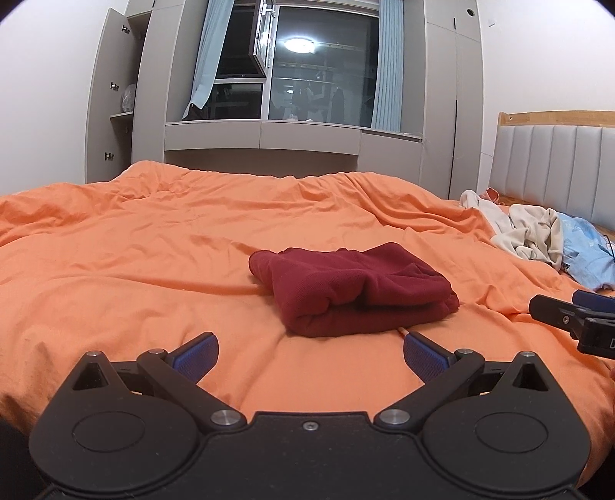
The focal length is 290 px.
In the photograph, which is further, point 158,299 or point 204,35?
point 204,35

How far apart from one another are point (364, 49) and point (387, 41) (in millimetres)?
445

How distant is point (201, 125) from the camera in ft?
5.522

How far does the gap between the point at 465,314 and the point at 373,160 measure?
173.1 cm

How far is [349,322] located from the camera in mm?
262

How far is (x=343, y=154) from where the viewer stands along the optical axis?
1.910 metres

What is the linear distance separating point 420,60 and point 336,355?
7.729 feet

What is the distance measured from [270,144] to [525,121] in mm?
1620

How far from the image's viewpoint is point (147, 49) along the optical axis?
54.88 inches

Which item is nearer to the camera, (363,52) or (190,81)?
(190,81)

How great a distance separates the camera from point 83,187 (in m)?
0.714

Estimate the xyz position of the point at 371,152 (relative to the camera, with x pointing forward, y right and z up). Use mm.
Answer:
(1841, 411, 770)

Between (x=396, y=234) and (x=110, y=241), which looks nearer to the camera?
(x=110, y=241)

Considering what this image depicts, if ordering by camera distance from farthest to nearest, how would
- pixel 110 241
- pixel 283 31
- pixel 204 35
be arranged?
pixel 283 31, pixel 204 35, pixel 110 241

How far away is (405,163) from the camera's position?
1878mm

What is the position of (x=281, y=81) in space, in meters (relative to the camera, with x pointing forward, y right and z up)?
(2.342, -0.287, 1.759)

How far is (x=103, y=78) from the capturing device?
1323mm

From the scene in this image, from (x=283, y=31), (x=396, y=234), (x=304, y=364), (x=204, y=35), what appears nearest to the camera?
(x=304, y=364)

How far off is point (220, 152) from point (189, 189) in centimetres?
89.7

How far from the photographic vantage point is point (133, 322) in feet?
0.618

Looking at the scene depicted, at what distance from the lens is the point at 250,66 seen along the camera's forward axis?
2.005 meters

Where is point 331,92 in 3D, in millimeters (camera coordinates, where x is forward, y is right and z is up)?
(2449, 199, 1682)

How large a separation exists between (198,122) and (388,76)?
1613mm
